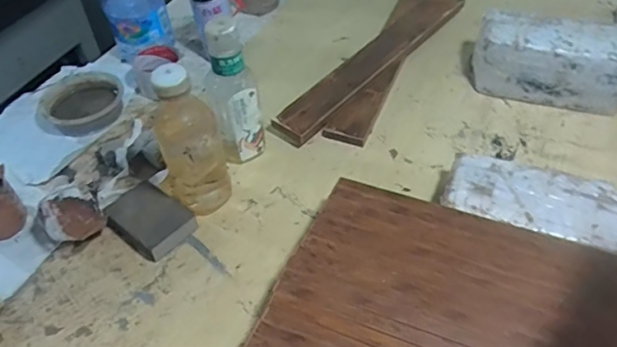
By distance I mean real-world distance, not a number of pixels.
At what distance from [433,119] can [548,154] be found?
16.8 cm

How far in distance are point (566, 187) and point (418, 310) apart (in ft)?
0.81

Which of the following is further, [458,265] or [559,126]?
[559,126]

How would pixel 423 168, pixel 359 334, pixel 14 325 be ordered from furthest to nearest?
pixel 423 168, pixel 14 325, pixel 359 334

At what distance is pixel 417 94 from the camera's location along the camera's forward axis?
2.688 ft

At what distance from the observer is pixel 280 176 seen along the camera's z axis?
28.48 inches

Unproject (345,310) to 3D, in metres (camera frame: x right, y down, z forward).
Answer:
(0.037, 0.135, 0.509)

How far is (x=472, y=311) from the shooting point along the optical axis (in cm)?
50.7

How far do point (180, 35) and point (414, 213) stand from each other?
23.64 inches

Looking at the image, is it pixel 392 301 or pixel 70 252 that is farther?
pixel 70 252

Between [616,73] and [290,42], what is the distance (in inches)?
19.44

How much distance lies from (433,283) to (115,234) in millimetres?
391

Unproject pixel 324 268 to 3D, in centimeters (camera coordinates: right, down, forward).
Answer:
(1.7, 10.0, 54.2)

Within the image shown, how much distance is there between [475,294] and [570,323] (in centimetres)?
8.8

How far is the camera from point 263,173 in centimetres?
72.8

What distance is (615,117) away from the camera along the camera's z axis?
76.9cm

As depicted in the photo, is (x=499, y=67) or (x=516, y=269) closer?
(x=516, y=269)

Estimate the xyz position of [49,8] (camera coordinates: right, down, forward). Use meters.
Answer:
(-0.706, -0.450, 1.407)

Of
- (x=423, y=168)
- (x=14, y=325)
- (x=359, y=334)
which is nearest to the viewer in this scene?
(x=359, y=334)

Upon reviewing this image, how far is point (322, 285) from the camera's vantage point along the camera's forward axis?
1.734 ft

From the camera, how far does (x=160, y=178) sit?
0.71 m

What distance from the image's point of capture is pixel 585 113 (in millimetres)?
777

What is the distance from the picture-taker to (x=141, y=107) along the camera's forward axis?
32.80 inches
